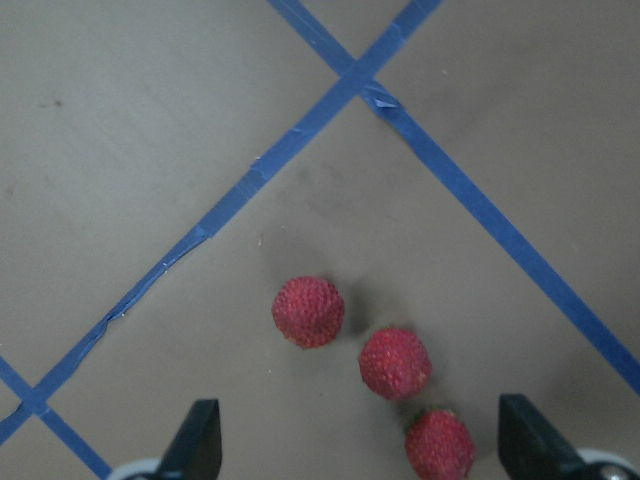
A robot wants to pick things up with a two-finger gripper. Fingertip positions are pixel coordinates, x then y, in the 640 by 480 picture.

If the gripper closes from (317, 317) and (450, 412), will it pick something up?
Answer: No

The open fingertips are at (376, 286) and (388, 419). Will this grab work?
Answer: Yes

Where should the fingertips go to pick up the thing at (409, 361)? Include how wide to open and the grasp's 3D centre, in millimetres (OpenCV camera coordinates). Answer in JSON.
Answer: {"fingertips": [[380, 416], [410, 289]], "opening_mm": 64, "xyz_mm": [34, 53, 216]}

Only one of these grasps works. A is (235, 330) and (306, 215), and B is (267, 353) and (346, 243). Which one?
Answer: B

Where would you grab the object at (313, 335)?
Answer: [[280, 347], [342, 256]]

